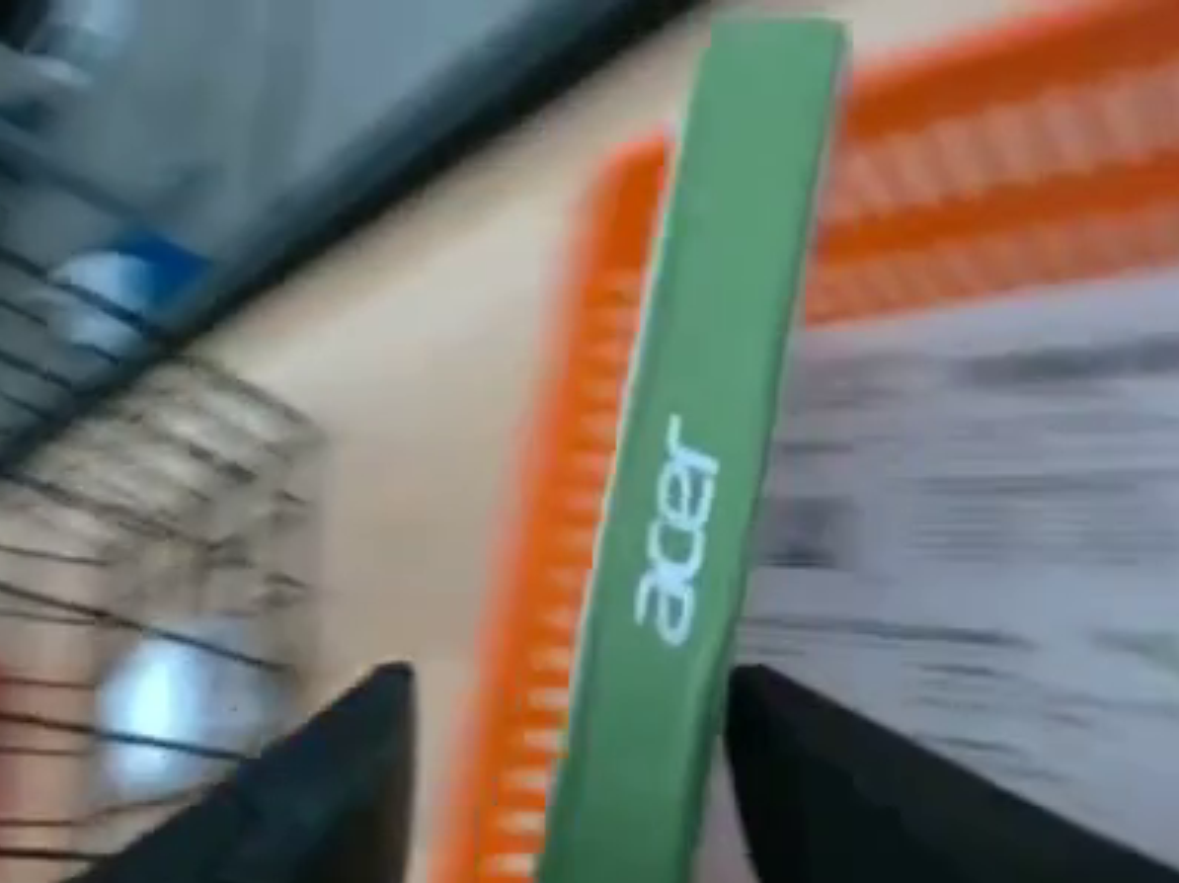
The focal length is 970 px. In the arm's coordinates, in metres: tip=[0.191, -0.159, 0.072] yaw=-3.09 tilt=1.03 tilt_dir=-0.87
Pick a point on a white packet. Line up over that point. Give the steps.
White packet: pixel (1011, 508)
Where the gripper would land: (858, 773)
Offset right in the image ≈ 0.031 m
Offset up in the image ≈ 0.037 m
Image right, in the arm's axes = (cos(yaw), sin(yaw)) = (cos(-3.09), sin(-3.09)) = (-0.999, -0.052)
Image up, in the arm's axes = (-sin(yaw), cos(yaw)) = (0.052, -0.999)
Move = offset right × image right + offset up × image up = 0.031 × (-0.999, -0.052) + 0.037 × (0.052, -0.999) = (-0.029, -0.039) m
Target = tip + move = (0.191, -0.159) + (-0.029, -0.039) = (0.162, -0.198) m
Distance to move = √((-0.029)² + (-0.039)²) = 0.049 m
Lined up before moving (within 0.02 m)? 0.049 ≥ 0.02, so no
